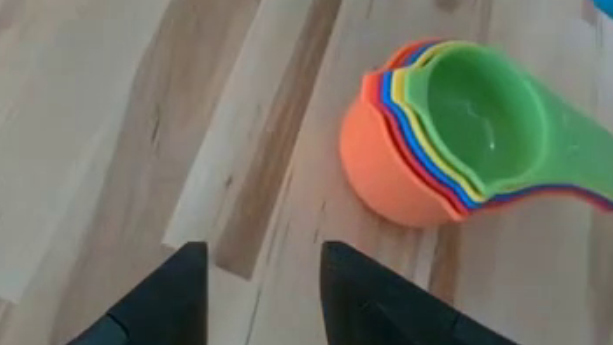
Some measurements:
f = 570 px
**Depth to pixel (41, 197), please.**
Roughly 23.2 cm.

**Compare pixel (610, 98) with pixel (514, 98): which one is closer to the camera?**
Pixel (514, 98).

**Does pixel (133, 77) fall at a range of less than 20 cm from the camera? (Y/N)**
N

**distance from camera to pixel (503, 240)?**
I'd estimate 32.6 cm.

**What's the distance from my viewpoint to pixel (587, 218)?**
Close to 35.6 cm.

